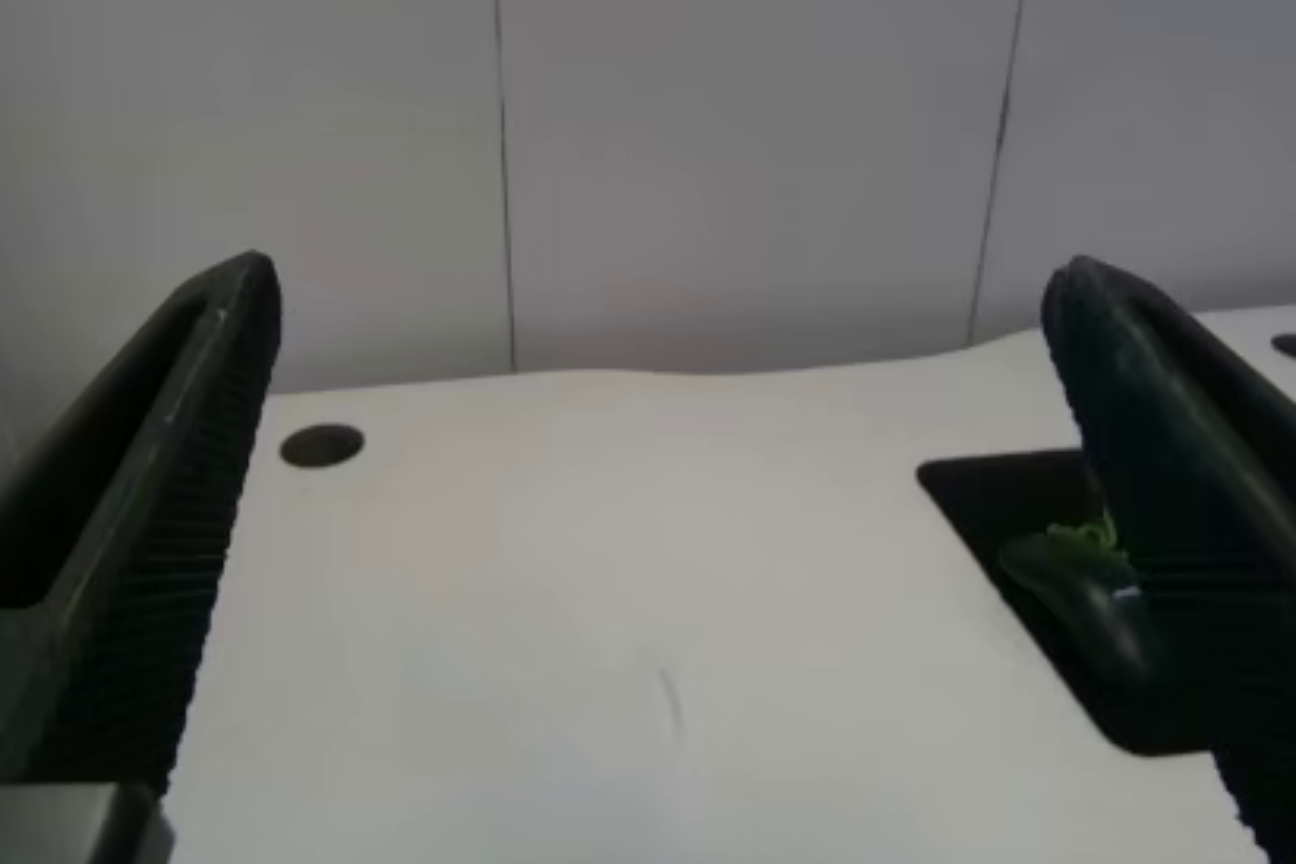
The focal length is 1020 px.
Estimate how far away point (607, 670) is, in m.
0.523
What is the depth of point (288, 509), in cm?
66.0
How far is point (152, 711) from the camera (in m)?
0.085
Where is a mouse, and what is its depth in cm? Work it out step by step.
Pixel: (1076, 575)
Edge pixels: (1039, 533), (1161, 682)
Apparent size = sqrt((1161 - 1039)^2 + (682 - 533)^2) = 193 px
Physical size ≈ 10.6 cm
Depth = focal length * physical size / apparent size = 1020 * 10.6 / 193 = 56.0 cm
